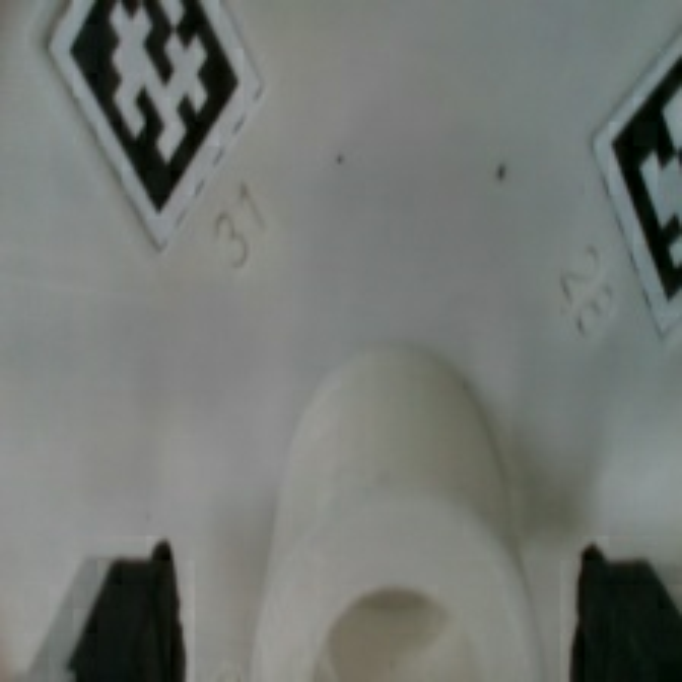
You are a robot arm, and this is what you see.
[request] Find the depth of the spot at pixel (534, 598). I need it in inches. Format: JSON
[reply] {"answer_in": 3.9}
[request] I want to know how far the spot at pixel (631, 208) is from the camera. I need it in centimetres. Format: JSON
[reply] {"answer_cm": 8.3}
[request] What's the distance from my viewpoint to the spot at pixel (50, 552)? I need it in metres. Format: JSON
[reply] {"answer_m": 0.100}
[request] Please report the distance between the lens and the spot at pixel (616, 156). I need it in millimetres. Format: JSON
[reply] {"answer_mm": 81}
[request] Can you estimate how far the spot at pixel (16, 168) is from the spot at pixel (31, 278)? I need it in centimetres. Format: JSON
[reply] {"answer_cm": 1.1}
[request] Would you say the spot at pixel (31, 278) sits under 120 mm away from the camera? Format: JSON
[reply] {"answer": true}
